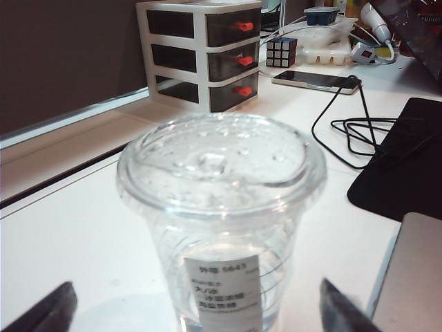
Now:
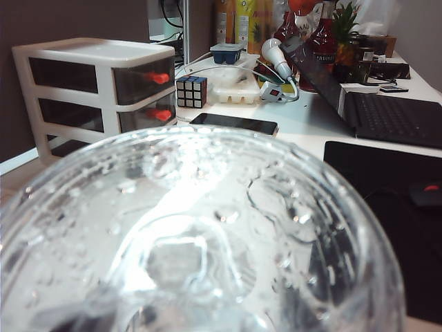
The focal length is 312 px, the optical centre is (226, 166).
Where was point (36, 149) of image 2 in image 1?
[147, 89]
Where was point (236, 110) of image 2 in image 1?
[323, 69]
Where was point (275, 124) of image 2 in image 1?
[359, 81]
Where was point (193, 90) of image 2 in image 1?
[281, 50]
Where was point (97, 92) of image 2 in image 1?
[193, 36]
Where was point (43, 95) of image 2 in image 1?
[154, 41]
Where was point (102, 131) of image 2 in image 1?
[195, 71]
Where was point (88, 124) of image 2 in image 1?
[186, 66]
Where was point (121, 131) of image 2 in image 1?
[208, 69]
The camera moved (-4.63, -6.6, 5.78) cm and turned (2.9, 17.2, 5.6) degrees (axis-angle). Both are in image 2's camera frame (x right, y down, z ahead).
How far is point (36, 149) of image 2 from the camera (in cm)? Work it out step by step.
In image 1: (147, 89)
Lens distortion: small
Corrected for the turn = (147, 89) rotated by (-2.9, -17.2, -5.6) degrees = (29, 110)
Shift in y = 110 - 149 = -39 px
Pixels from centre = 110 - 166 = -56 px
Depth = (focal length · move down - pixels from centre · move ahead) / shift = (312 · (-6.6) - (-56) · 5.78) / (-39) = (-2059.2 - (-323.68)) / (-39) = -1735.52 / (-39) = 44.5 cm
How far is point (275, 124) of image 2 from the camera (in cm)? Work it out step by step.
In image 1: (359, 81)
Lens distortion: small
Corrected for the turn = (359, 81) rotated by (-2.9, -17.2, -5.6) degrees = (250, 96)
Shift in y = 96 - 124 = -28 px
Pixels from centre = 96 - 166 = -70 px
Depth = (focal length · move down - pixels from centre · move ahead) / shift = (312 · (-6.6) - (-70) · 5.78) / (-28) = (-2059.2 - (-404.6)) / (-28) = -1654.6 / (-28) = 59.1 cm
